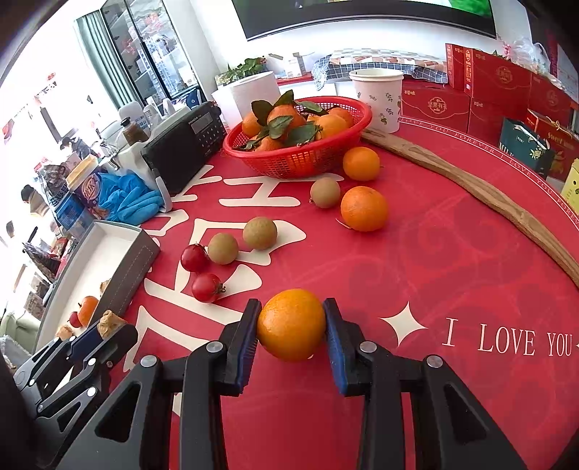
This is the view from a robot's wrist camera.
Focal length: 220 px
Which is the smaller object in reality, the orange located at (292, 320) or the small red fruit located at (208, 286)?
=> small red fruit
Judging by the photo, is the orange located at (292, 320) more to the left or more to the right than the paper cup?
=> left
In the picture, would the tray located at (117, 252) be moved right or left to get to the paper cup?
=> right
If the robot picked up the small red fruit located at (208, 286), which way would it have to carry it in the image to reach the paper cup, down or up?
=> up
